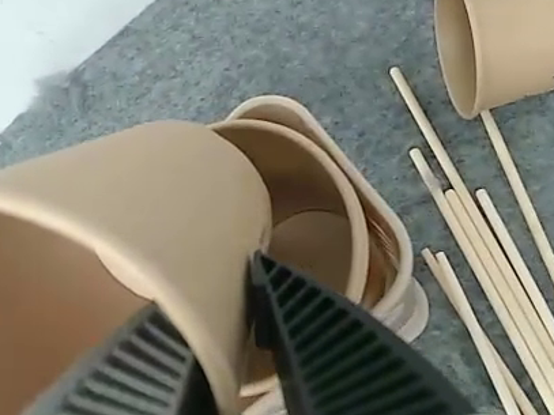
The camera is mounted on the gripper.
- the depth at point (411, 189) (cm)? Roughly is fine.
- about 33 cm
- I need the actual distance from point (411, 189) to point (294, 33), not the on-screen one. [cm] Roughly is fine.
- about 12 cm
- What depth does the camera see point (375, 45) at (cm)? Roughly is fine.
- about 36 cm
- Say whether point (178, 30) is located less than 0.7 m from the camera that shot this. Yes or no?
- yes
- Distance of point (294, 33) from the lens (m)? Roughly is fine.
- about 0.37 m
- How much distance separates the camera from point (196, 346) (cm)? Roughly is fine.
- about 10 cm
